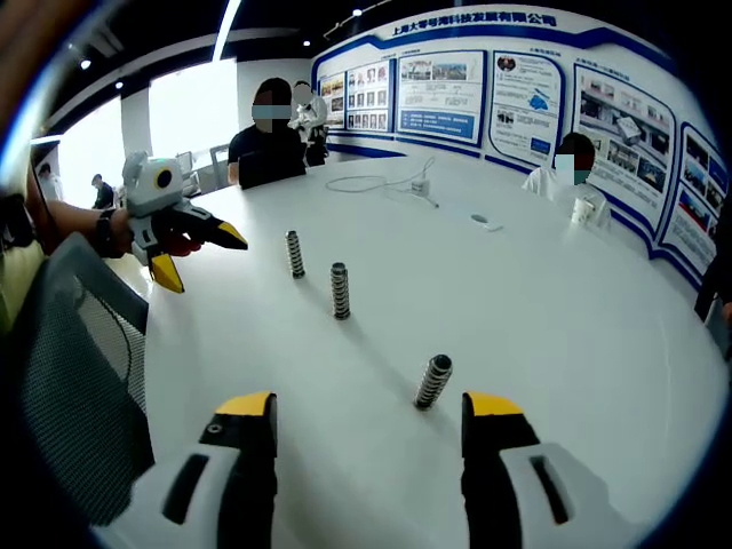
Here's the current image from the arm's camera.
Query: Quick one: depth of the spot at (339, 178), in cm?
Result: 67.9 centimetres.
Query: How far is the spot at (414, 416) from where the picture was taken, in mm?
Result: 154 millimetres.
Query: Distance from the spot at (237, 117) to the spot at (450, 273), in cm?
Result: 457.7 centimetres.
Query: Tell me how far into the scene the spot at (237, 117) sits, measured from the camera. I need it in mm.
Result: 2964 millimetres.
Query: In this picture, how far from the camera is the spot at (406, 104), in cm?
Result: 225.1 centimetres.
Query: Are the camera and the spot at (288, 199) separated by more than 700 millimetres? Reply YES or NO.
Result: NO.
